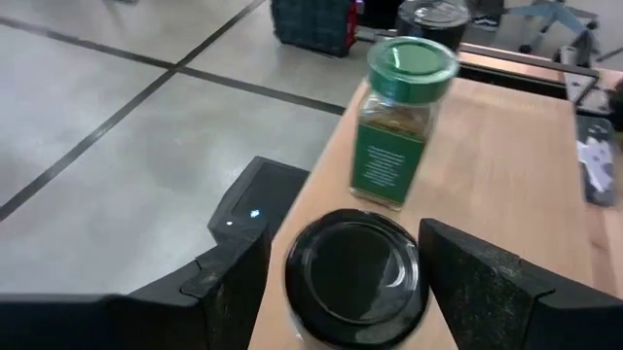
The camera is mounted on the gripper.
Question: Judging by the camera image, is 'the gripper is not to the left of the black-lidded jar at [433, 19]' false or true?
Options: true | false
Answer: false

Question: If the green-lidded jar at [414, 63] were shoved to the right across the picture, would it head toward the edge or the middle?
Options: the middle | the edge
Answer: the edge

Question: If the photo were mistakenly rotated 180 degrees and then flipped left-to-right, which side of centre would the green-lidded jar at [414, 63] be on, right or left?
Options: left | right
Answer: right

